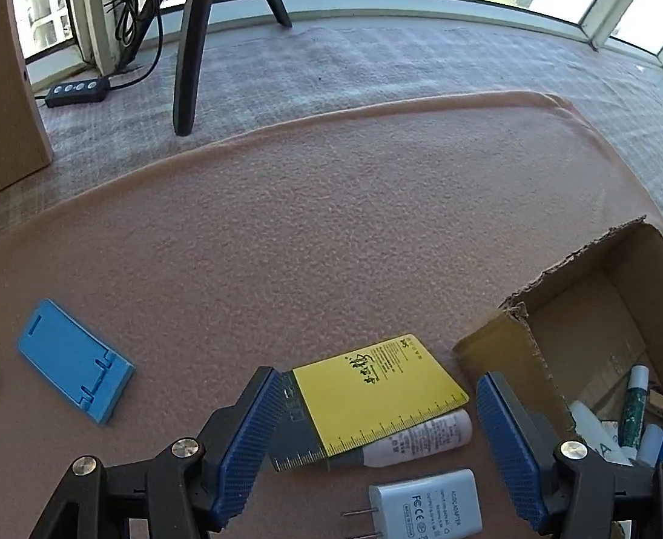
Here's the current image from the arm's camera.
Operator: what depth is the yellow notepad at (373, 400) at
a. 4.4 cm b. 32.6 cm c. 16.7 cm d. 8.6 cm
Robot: c. 16.7 cm
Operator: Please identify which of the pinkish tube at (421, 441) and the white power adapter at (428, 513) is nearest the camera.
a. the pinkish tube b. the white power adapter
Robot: b. the white power adapter
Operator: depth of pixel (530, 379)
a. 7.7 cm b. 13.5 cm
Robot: b. 13.5 cm
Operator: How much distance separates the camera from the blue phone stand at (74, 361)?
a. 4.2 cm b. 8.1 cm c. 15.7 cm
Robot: c. 15.7 cm
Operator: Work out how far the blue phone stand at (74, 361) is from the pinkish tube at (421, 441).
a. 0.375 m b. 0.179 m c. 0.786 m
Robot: b. 0.179 m
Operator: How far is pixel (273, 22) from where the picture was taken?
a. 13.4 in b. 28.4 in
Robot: a. 13.4 in
